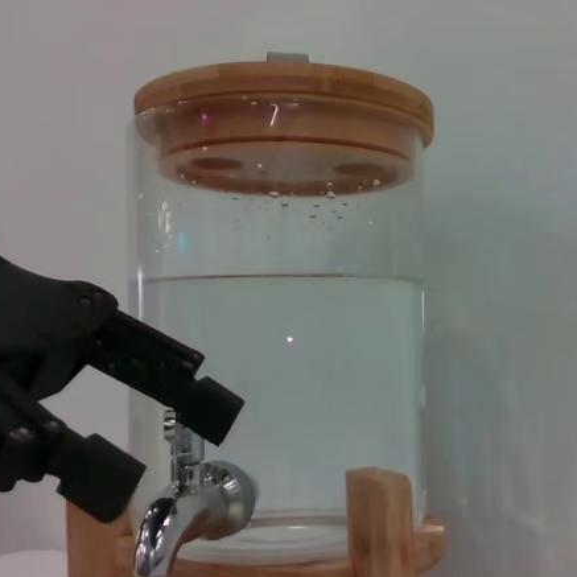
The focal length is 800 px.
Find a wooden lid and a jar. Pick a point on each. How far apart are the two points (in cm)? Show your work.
Wooden lid: at (239, 78), depth ≈ 35.1 cm
Jar: at (275, 170), depth ≈ 36.2 cm
Gap in the image plane ≈ 4.0 cm
Depth gap = 36.2 − 35.1 = 1.1 cm
Distance = √(gap in the image plane² + depth gap²) = √(4.0² + 1.1²) = 4.1 cm
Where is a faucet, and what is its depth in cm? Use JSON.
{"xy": [207, 502], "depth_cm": 33.2}
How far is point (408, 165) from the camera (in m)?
0.397
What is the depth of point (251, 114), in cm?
35.6
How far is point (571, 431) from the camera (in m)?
0.464
